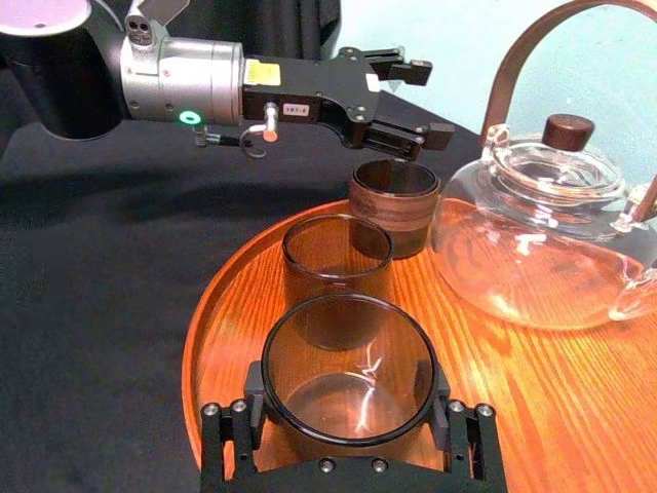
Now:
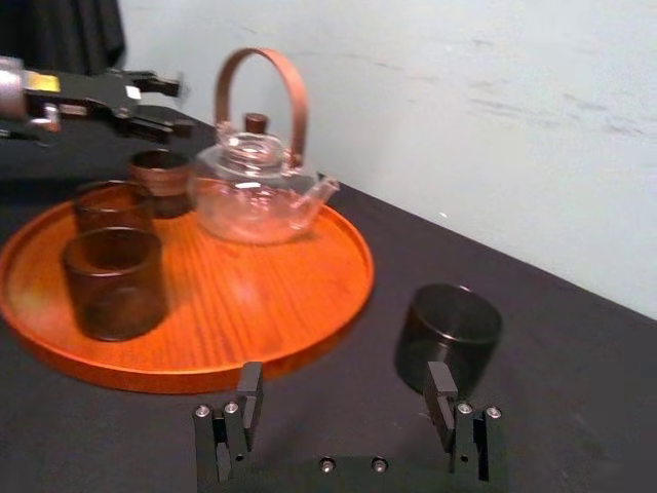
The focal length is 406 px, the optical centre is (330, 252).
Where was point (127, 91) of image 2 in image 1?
[367, 83]
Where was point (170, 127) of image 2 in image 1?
[421, 135]
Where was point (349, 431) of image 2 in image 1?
out of view
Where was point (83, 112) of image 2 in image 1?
[305, 112]
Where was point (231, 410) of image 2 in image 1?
on the gripper
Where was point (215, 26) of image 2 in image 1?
out of view
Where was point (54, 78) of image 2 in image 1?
[276, 67]
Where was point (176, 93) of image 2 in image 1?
[424, 81]
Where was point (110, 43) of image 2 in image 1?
[325, 15]
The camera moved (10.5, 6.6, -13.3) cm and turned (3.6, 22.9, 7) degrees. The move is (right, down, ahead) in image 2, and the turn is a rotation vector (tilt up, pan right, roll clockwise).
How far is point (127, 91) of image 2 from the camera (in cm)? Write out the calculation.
Same point in image 1: (367, 83)
Lens distortion: small
Without the rotation = (367, 83) rotated by (-3.6, -22.9, -7) degrees = (181, 111)
Disparity in x = 181 − 127 = 54 px
Pixels from centre = 181 − 330 = -149 px
Depth = (focal length × move right − pixels from centre × move ahead) / disparity = (406 × 10.5 − (-149) × (-13.3)) / 54 = (4263 − 1981.7) / 54 = 2281.3 / 54 = 42.2 cm
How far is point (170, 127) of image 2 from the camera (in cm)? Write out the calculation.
Same point in image 1: (421, 135)
Lens distortion: small
Without the rotation = (421, 135) rotated by (-3.6, -22.9, -7) degrees = (243, 163)
Disparity in x = 243 − 170 = 73 px
Pixels from centre = 243 − 330 = -87 px
Depth = (focal length × move right − pixels from centre × move ahead) / disparity = (406 × 10.5 − (-87) × (-13.3)) / 73 = (4263 − 1157.1) / 73 = 3105.9 / 73 = 42.5 cm
